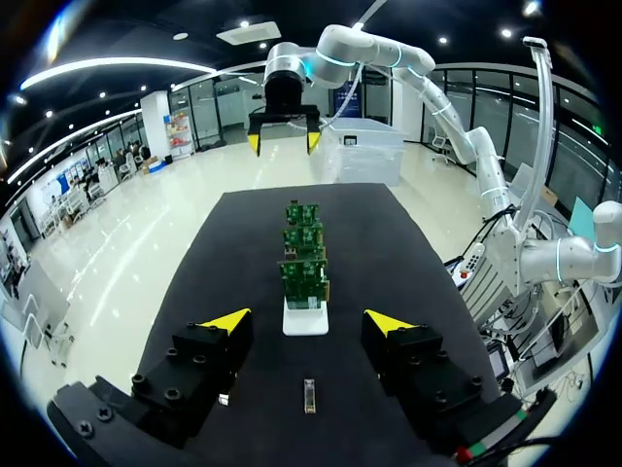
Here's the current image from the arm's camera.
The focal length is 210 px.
* **distance between the point at x=283, y=224 and the point at x=397, y=131 (inches):** 94.9
* **direct distance the point at x=139, y=258–the point at x=252, y=402 (inches):** 90.0
* **further back: the point at x=139, y=258 or the point at x=397, y=131:** point at x=397, y=131
* **shallower of the point at x=252, y=402 and the point at x=183, y=146:** point at x=252, y=402
